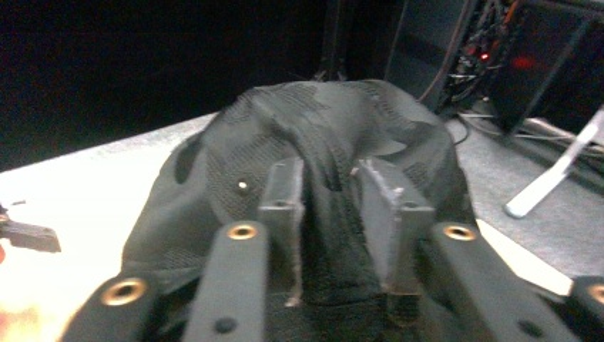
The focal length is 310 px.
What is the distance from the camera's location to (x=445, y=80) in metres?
1.43

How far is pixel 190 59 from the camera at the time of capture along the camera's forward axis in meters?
1.09

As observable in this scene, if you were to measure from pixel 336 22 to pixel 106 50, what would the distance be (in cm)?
90.2

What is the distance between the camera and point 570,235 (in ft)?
3.97

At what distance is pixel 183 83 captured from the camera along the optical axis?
3.701ft

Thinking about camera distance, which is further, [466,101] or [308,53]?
[466,101]

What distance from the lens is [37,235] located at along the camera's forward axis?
0.25 meters

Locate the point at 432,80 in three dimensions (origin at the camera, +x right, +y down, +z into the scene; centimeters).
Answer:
(60.8, -41.9, 143.5)

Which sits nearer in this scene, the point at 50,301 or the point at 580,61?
the point at 50,301

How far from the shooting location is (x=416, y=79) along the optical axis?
149.4 centimetres

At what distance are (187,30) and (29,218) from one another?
2.725ft

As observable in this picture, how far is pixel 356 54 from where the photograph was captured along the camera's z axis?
158.9 centimetres

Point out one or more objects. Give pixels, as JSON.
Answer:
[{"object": "cap", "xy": [335, 128]}]

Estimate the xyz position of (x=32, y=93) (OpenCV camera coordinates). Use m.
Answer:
(-0.758, -0.218, 0.865)

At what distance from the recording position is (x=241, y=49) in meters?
1.20

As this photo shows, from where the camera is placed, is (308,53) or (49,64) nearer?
(49,64)

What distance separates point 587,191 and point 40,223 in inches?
75.95

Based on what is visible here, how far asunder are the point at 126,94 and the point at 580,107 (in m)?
2.04
